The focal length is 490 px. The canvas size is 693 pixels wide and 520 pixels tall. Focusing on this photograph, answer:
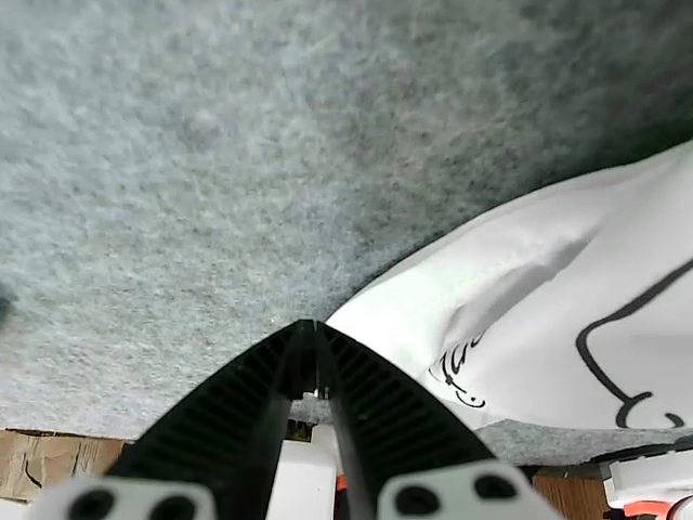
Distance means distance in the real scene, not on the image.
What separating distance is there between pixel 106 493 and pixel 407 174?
8.1 centimetres

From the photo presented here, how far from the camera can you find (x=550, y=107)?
9.3 cm

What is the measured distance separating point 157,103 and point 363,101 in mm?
41

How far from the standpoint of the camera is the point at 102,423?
0.288 metres

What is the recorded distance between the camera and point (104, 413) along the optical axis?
10.74 inches

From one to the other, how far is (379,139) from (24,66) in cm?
7.0

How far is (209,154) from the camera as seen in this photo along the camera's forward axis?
109mm

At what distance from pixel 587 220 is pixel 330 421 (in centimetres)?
16.8

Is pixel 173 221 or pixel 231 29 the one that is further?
pixel 173 221

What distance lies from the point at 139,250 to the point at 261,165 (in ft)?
0.176

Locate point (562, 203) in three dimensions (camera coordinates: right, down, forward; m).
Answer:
(0.050, -0.011, 0.107)

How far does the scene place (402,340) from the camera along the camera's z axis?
15.2 centimetres

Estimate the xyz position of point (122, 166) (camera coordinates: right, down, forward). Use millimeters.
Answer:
(-48, -20, 114)

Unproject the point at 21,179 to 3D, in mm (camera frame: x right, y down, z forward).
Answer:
(-76, -18, 120)

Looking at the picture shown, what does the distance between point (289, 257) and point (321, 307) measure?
0.092 feet

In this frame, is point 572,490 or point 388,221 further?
point 572,490

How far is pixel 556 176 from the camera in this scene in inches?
4.21

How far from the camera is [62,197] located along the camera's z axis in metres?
0.125

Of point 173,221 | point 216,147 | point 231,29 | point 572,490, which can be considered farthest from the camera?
point 572,490

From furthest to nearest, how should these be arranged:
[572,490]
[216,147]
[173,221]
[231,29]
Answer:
[572,490] > [173,221] > [216,147] > [231,29]

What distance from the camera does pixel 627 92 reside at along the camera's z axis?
0.089 metres

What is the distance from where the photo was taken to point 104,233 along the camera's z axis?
13.6cm
